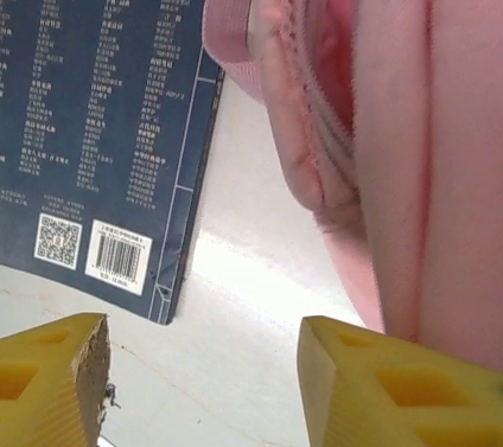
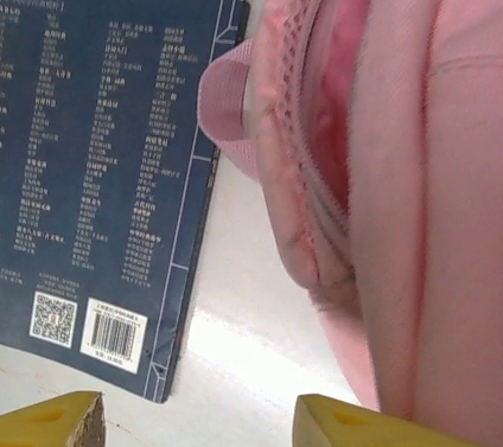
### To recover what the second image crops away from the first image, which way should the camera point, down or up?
down

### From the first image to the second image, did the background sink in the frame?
yes

